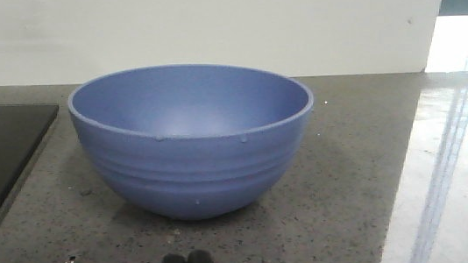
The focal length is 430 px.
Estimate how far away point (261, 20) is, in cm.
57.2
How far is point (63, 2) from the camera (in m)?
0.524
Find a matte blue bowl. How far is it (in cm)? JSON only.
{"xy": [190, 141], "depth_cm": 19.6}
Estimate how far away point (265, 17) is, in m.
0.570
